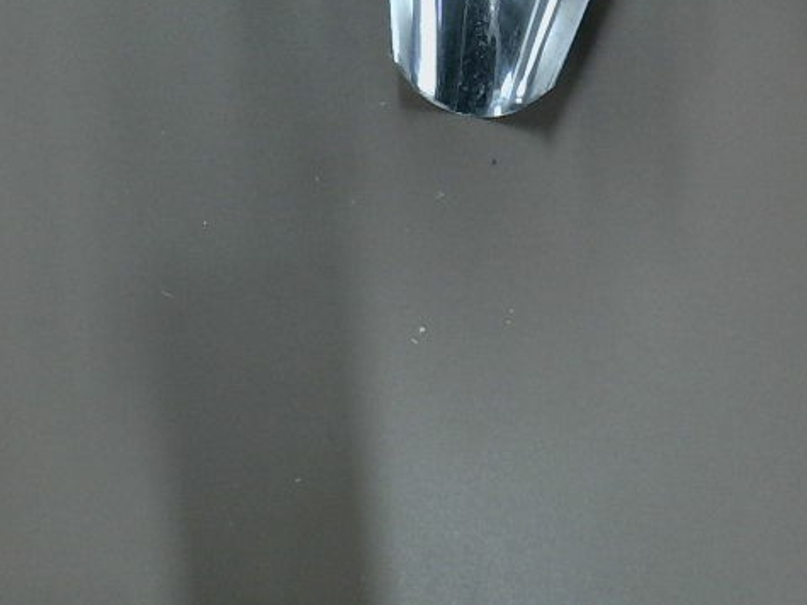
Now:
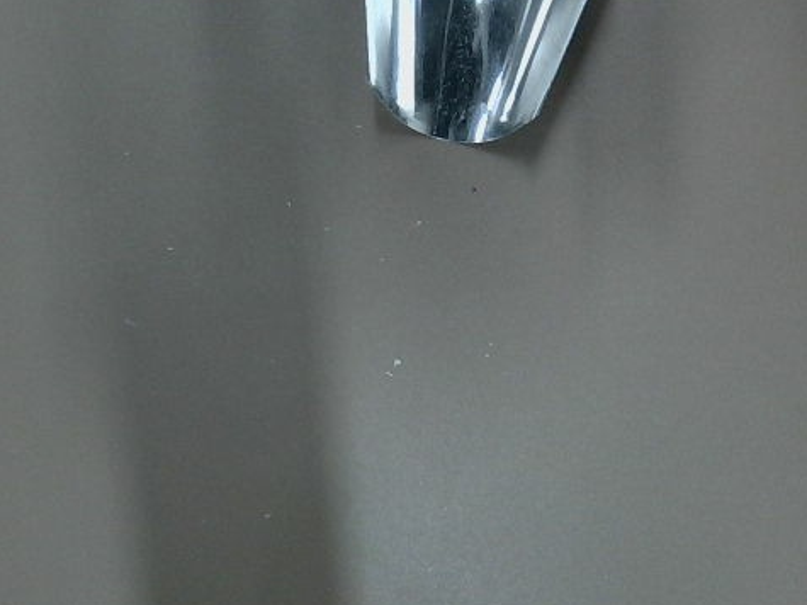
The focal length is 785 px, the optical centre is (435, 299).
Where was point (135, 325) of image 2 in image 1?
[171, 297]
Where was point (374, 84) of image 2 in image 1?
[397, 60]
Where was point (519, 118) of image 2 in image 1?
[535, 90]
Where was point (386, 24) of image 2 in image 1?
[408, 4]
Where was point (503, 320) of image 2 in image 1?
[524, 288]
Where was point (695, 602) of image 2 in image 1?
[717, 565]
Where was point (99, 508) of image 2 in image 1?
[137, 474]
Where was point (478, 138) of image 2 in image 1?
[497, 112]
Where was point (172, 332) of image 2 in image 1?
[207, 303]
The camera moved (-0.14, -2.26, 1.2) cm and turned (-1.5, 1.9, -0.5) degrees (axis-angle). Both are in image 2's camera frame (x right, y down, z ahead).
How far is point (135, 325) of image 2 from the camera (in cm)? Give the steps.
In image 1: (171, 297)
Lens distortion: small
Corrected for the turn = (171, 297) rotated by (1.5, -1.9, 0.5) degrees = (142, 274)
Shift in y = 274 - 325 = -51 px
Pixels from centre = 274 - 299 = -25 px
Depth = (focal length * move down - pixels from centre * move ahead) / shift = (785 * (-2.26) - (-25) * 1.2) / (-51) = (-1774.1 - (-30)) / (-51) = -1744.1 / (-51) = 34.2 cm
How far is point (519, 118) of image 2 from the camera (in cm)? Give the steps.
In image 1: (535, 90)
Lens distortion: small
Corrected for the turn = (535, 90) rotated by (1.5, -1.9, 0.5) degrees = (511, 69)
Shift in y = 69 - 118 = -49 px
Pixels from centre = 69 - 299 = -230 px
Depth = (focal length * move down - pixels from centre * move ahead) / shift = (785 * (-2.26) - (-230) * 1.2) / (-49) = (-1774.1 - (-276)) / (-49) = -1498.1 / (-49) = 30.6 cm
